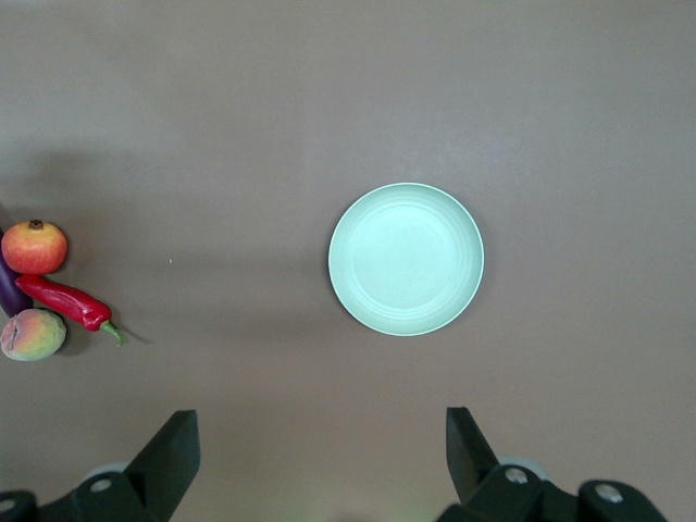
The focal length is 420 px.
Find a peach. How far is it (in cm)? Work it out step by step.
Location: (33, 336)
Edge pixels: (33, 309), (33, 360)
Apparent span = 360 − 309 = 51 px
Physical span ≈ 7.8 cm
Distance from the camera = focal length × physical span ÷ apparent span = 420 × 7.8 ÷ 51 = 64.2 cm
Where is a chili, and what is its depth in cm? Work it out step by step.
Location: (63, 299)
Edge pixels: (22, 274), (113, 326)
Apparent span = √((113 − 22)² + (326 − 274)²) = 105 px
Physical span ≈ 15.0 cm
Distance from the camera = focal length × physical span ÷ apparent span = 420 × 15.0 ÷ 105 = 60.0 cm
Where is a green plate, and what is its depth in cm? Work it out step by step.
Location: (407, 245)
Edge pixels: (328, 259), (483, 259)
Apparent span = 483 − 328 = 155 px
Physical span ≈ 22.5 cm
Distance from the camera = focal length × physical span ÷ apparent span = 420 × 22.5 ÷ 155 = 61.0 cm
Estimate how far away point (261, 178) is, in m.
0.623
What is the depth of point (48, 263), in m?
0.615
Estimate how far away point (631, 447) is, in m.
0.664
